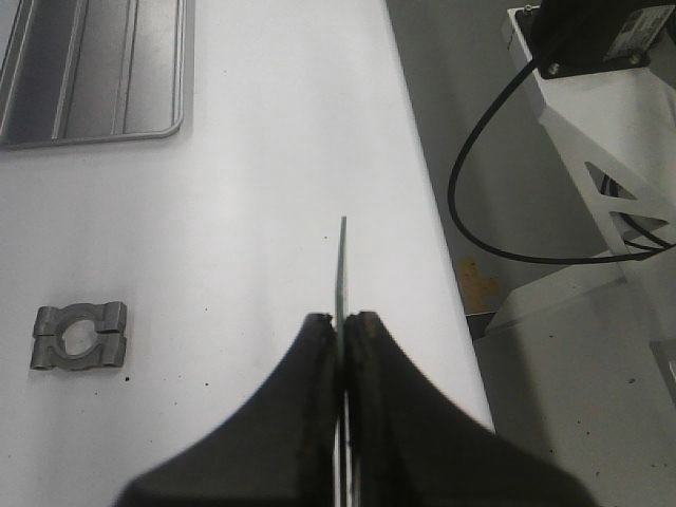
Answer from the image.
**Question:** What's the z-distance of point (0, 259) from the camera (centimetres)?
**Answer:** 35.2

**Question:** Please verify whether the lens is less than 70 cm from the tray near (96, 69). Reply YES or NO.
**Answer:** YES

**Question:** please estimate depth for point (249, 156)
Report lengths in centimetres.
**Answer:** 39.5

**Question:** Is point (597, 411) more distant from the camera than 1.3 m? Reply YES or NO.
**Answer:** NO

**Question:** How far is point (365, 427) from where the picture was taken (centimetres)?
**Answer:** 8.3

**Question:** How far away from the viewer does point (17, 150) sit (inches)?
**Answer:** 15.5

